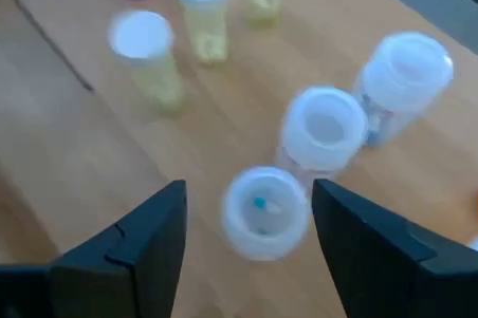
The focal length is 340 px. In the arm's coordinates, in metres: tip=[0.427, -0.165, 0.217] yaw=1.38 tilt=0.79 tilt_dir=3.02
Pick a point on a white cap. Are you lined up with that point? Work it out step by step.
White cap: pixel (265, 206)
Going straight down, the gripper lands at: (253, 206)
Error right in the image ≈ 0.004 m
Error up in the image ≈ 0.000 m
Image right, in the arm's axes = (cos(yaw), sin(yaw)) = (cos(1.38), sin(1.38)) = (0.190, 0.982)
Image up, in the arm's axes = (-sin(yaw), cos(yaw)) = (-0.982, 0.190)
Move = error right × image right + error up × image up = 0.004 × (0.190, 0.982) + 0.000 × (-0.982, 0.190) = (0.001, 0.004) m
New position = tip + move = (0.427, -0.165) + (0.001, 0.004) = (0.428, -0.161) m
Length of the move = √(0.001² + 0.004²) = 0.004 m
Lined up (within 0.02 m)? 0.004 < 0.02, so yes
